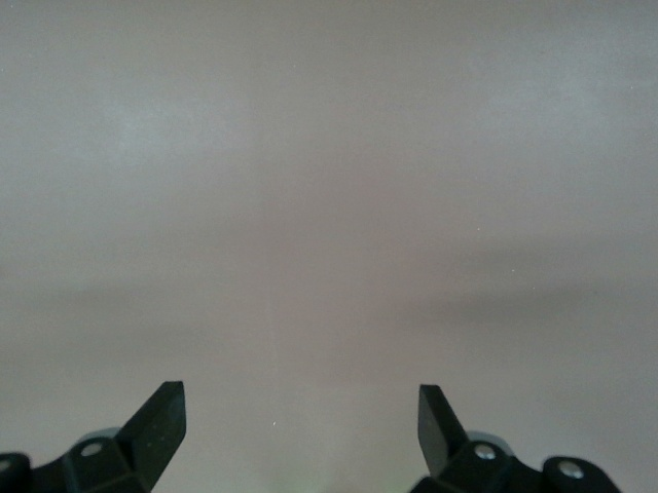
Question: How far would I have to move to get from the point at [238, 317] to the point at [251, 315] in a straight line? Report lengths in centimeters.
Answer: About 2.0 centimeters.

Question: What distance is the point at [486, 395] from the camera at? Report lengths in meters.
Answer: Approximately 0.605 meters.

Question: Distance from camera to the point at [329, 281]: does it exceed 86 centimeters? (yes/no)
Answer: No.

